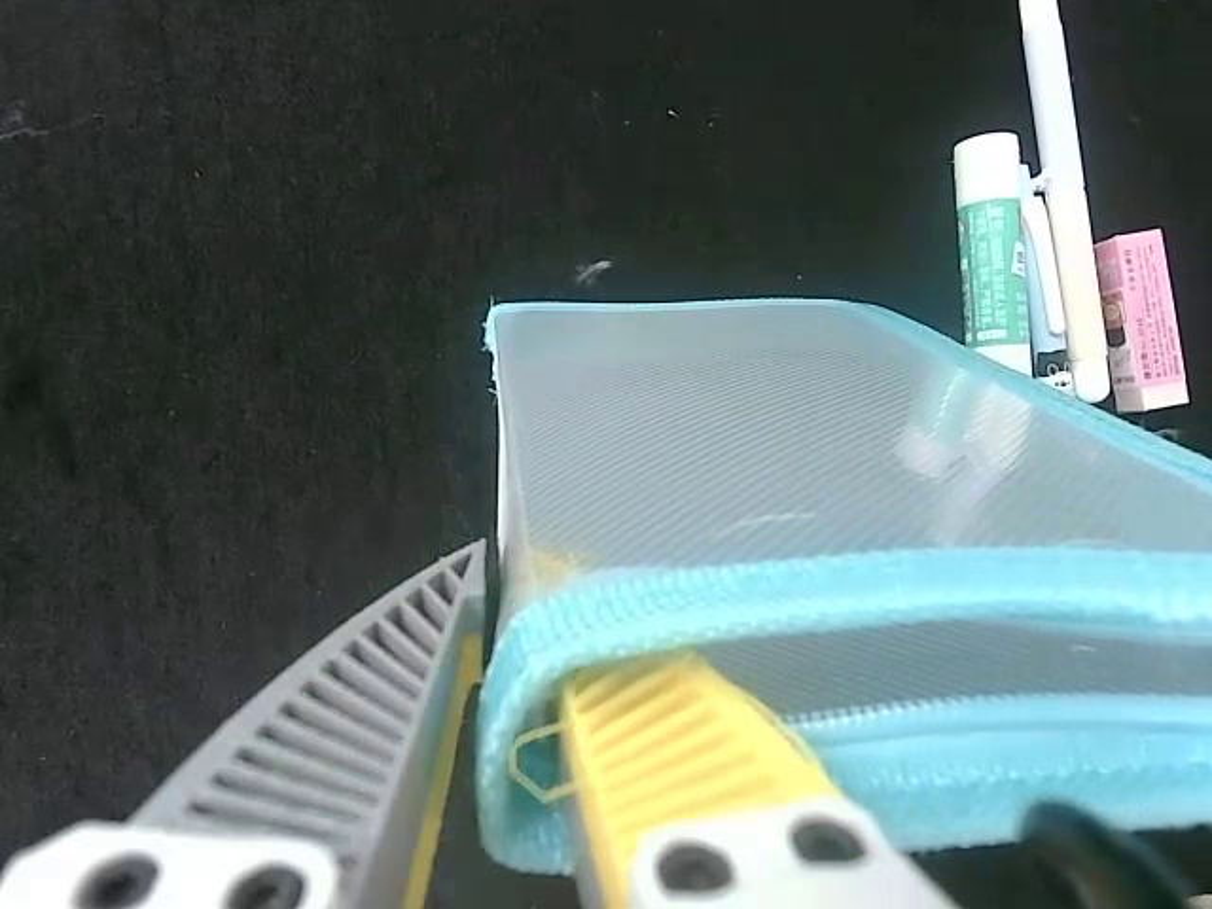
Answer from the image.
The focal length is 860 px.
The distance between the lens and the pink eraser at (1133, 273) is twenty-four centimetres.
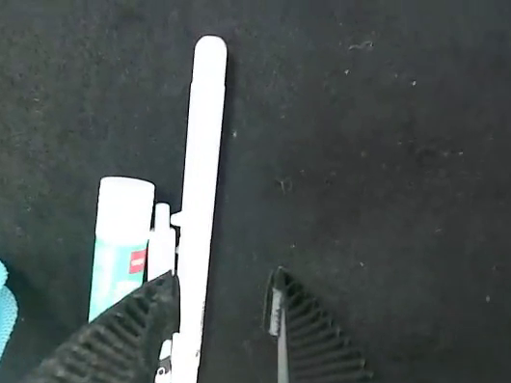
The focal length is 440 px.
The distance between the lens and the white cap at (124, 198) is seventeen centimetres.
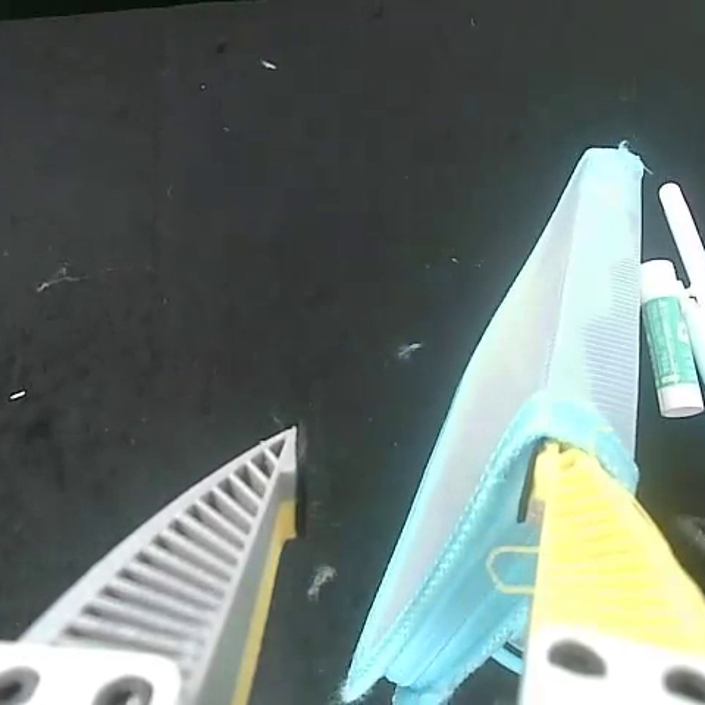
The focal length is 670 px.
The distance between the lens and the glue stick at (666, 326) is thirty centimetres.
